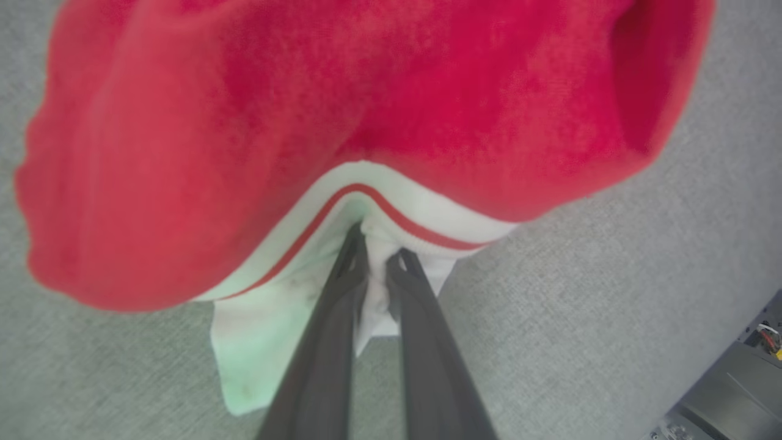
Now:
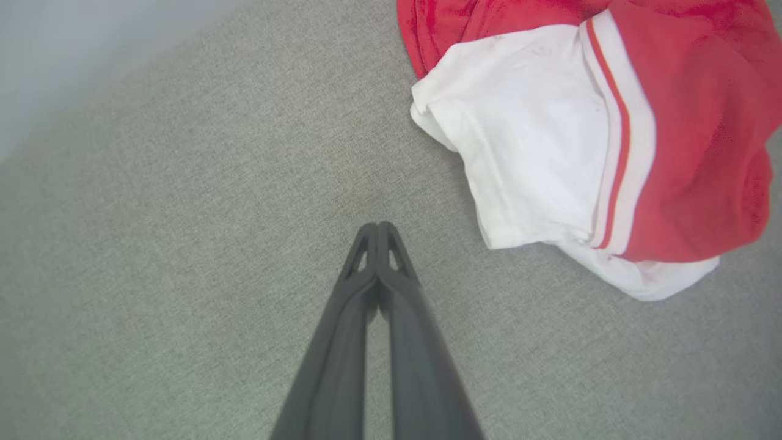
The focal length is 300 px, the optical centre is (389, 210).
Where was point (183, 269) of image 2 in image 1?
out of view
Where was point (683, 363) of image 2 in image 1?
[647, 214]
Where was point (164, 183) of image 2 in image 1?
out of view
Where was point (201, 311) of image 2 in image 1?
out of view
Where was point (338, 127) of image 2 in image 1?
out of view
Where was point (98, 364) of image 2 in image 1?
out of view
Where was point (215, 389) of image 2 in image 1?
out of view
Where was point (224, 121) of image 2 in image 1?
out of view
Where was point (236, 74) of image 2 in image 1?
out of view
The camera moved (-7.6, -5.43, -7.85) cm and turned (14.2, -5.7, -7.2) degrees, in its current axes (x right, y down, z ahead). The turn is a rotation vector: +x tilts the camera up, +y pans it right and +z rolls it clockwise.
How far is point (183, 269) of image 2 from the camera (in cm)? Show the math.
Same point in image 1: out of view, so can't triangulate
Depth ≈ 19.4 cm
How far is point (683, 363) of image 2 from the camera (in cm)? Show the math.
Same point in image 1: (647, 214)
Lens distortion: too large to triangulate
Depth ≈ 17.2 cm
